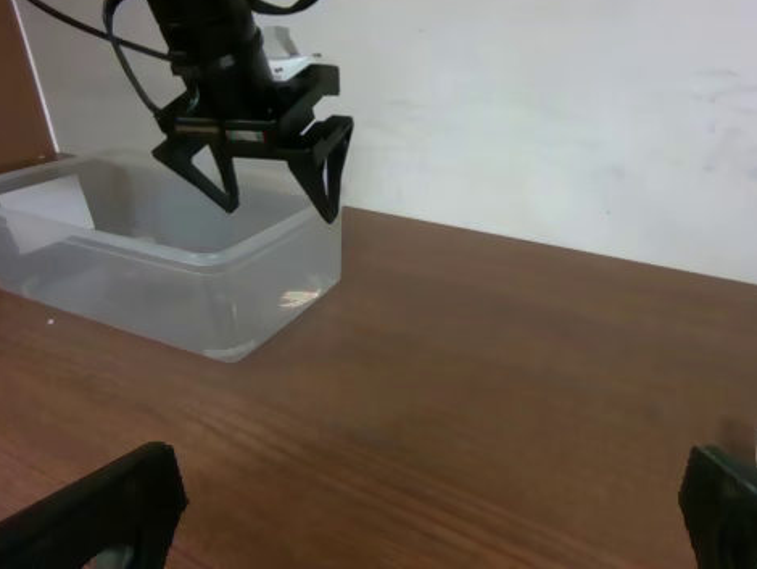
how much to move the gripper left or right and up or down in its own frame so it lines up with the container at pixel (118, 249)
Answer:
Left 236 millimeters, down 73 millimeters.
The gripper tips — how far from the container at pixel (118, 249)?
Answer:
About 383 millimeters.
